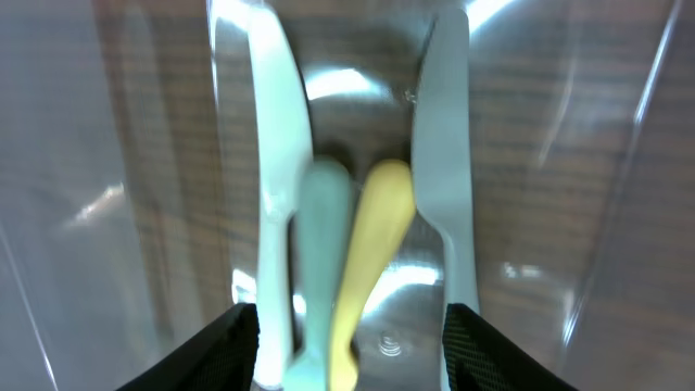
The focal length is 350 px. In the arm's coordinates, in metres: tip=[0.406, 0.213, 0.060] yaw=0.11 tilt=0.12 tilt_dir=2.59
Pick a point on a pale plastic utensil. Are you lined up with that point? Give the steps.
Pale plastic utensil: pixel (278, 90)
Spot straight below the gripper: (357, 233)
Offset right in the image ≈ -0.031 m
Offset up in the image ≈ 0.056 m
Image right, in the arm's axes = (cos(yaw), sin(yaw)) = (cos(0.11), sin(0.11)) = (0.994, 0.110)
Image up, in the arm's axes = (-sin(yaw), cos(yaw)) = (-0.110, 0.994)
Move = offset right * image right + offset up * image up = -0.031 * (0.994, 0.110) + 0.056 * (-0.110, 0.994) = (-0.037, 0.052) m
New position = tip + move = (0.406, 0.213) + (-0.037, 0.052) = (0.369, 0.265) m
Distance to move = sqrt((-0.037)^2 + 0.052^2) = 0.064 m
Lined up (within 0.02 m)? 0.064 >= 0.02, so no
